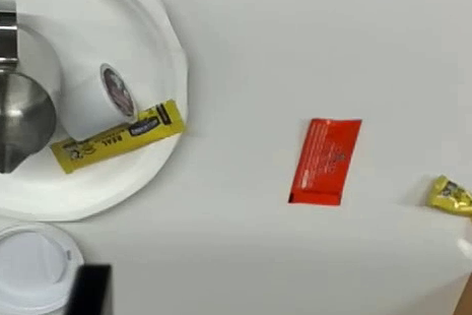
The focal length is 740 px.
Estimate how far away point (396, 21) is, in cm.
58.4
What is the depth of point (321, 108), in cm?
61.4
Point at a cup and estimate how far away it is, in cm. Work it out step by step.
Location: (99, 106)
Edge pixels: (81, 81), (107, 128)
Size in pixels = sqrt((107 - 81)^2 + (128 - 81)^2) = 54 px
Real size: about 3.9 cm
Depth = focal length * real size / size in pixels = 740 * 3.9 / 54 = 53.4 cm
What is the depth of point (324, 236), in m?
0.685
